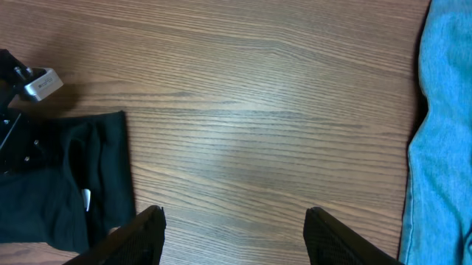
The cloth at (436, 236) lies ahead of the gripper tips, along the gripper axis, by 17.2 centimetres.
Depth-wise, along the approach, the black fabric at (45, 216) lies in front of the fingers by 20.1 centimetres.
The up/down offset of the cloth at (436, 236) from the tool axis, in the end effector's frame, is 20.2 centimetres down.
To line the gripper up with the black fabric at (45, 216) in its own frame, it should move 28.9 centimetres to the left and 19.8 centimetres down.
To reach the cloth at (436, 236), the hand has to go right.
